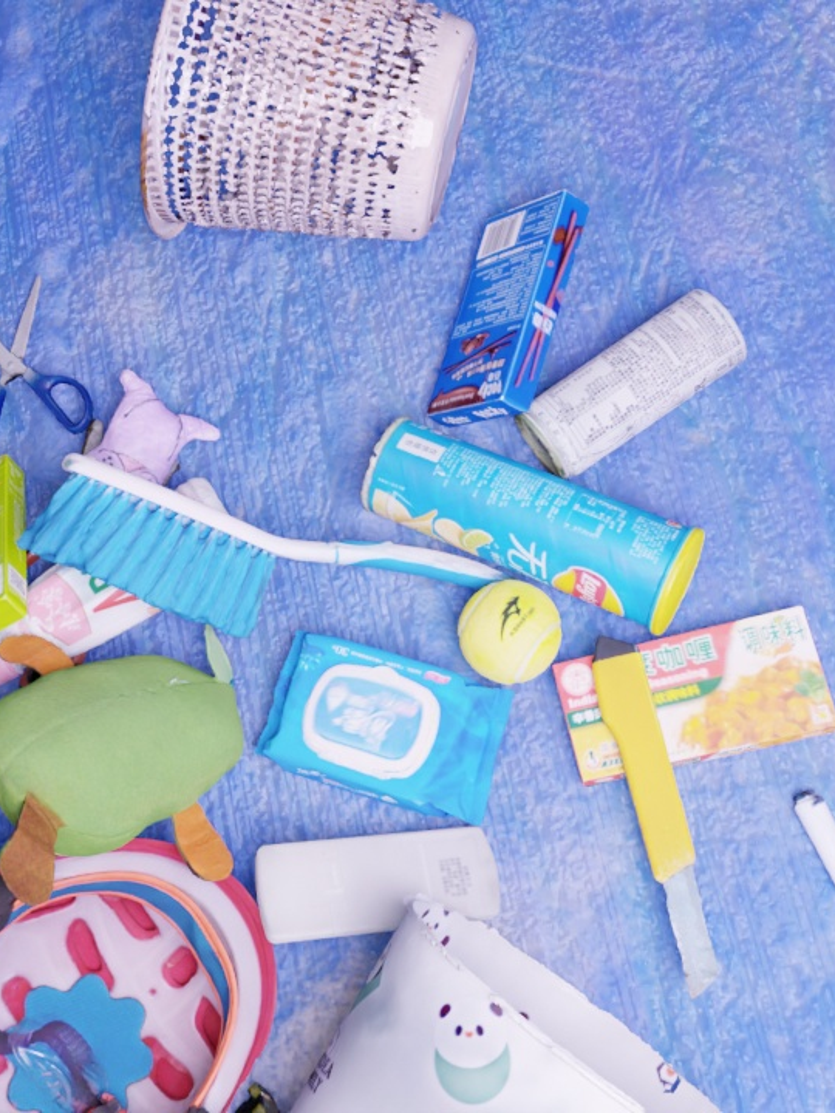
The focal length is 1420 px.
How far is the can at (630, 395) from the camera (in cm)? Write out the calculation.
Opposite edges: (533, 452), (732, 316)
Actual span parallel to the image plane ≈ 15.8 cm
Apparent span = √((732 - 533)² + (452 - 316)²) = 241 px
Distance from the camera = focal length · actual span / apparent span = 1420 · 15.8 / 241 = 93.1 cm
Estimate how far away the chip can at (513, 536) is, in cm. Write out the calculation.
Opposite edges: (368, 463), (690, 584)
Actual span parallel to the image plane ≈ 22.2 cm
Apparent span = √((690 - 368)² + (584 - 463)²) = 344 px
Distance from the camera = focal length · actual span / apparent span = 1420 · 22.2 / 344 = 91.6 cm
